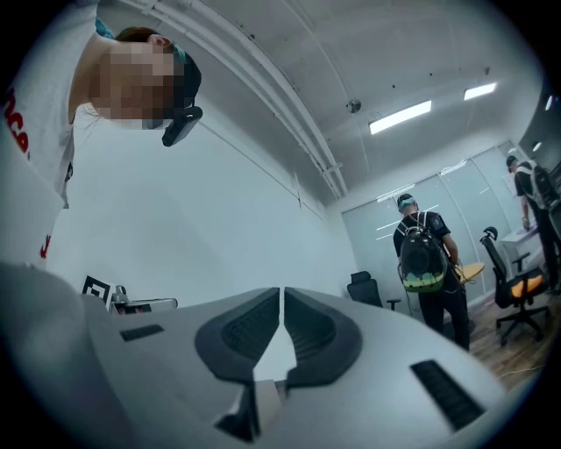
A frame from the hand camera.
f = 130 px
Q1. Depth to the spot at pixel <387, 201>, please. Use m.
A1. 1.97 m

Q2. Work out how far the spot at pixel <394, 246> is from the camera's viewpoint. Use m.
A2. 1.73 m

Q3. What distance is there between the spot at pixel <352, 295> and the spot at pixel <387, 201>? Use m.
A3. 1.71 m

Q4. How far back from the lens is the spot at pixel <352, 295>? Use m.
A4. 1.60 m

Q5. I'd like the distance from the camera to the spot at pixel <314, 276>. Use m.
A5. 1.25 m

Q6. The spot at pixel <349, 153> nearer to the lens than the spot at pixel <188, 175>? Yes or no?
A6. No

Q7. Find the distance between the spot at pixel <369, 156> and the camera. Use m.
A7. 2.30 m

